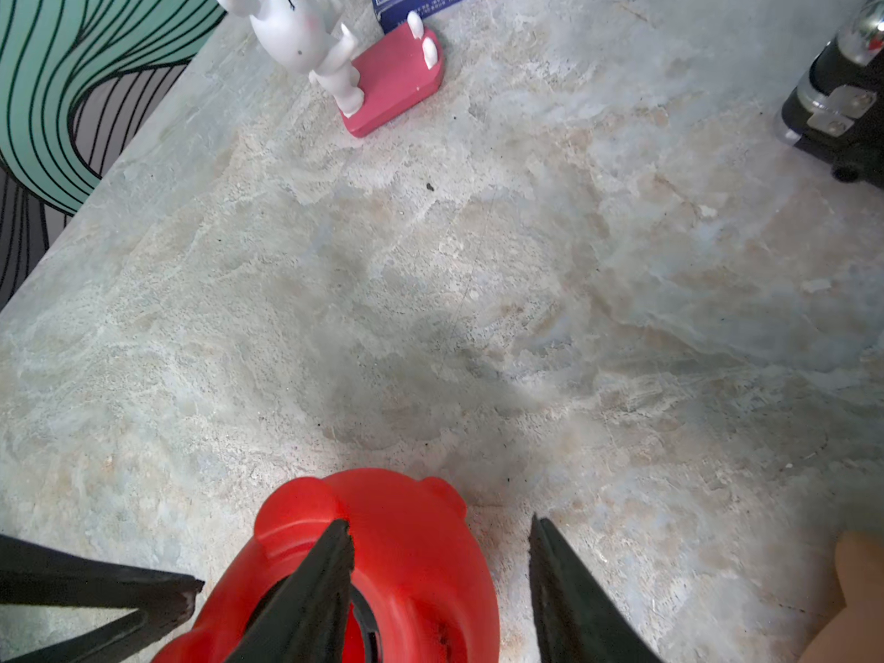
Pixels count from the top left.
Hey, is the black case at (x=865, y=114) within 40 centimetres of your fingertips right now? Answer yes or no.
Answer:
yes
